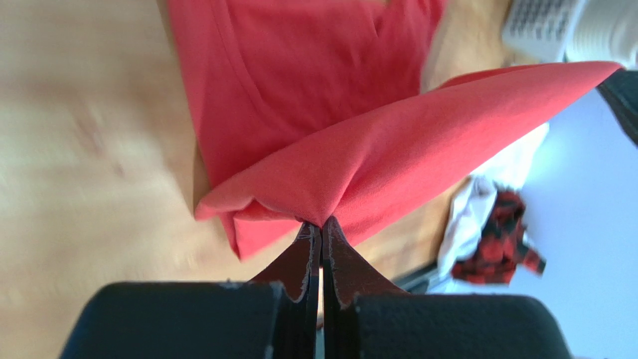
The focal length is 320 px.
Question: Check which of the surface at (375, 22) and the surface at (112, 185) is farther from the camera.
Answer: The surface at (375, 22) is more distant.

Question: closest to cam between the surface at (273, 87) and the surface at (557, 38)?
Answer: The surface at (273, 87) is the nearer one.

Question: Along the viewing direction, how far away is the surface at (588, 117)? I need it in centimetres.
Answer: Around 64.8 centimetres.

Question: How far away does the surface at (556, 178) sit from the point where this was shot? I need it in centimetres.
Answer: Approximately 69.5 centimetres.

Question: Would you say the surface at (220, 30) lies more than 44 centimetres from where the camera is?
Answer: no

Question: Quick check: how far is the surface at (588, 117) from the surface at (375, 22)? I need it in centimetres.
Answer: Roughly 57.6 centimetres in a straight line.

